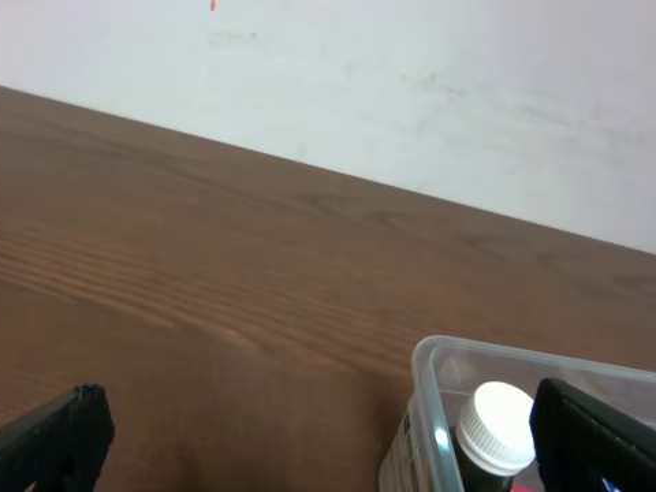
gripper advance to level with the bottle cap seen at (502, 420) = 4.9 centimetres
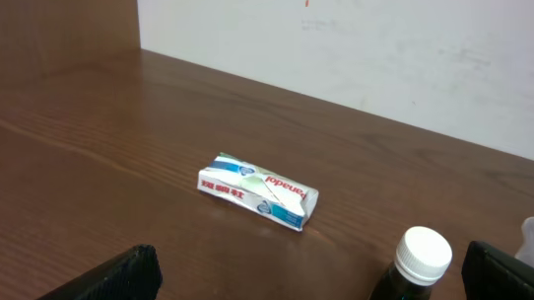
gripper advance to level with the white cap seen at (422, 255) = 6.5 centimetres
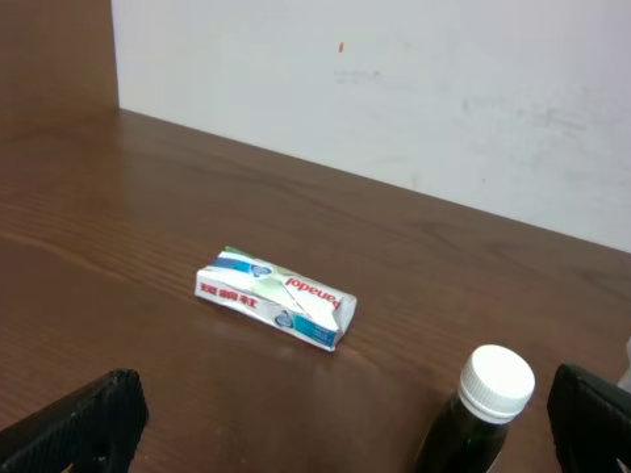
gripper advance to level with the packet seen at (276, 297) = 20.0 centimetres
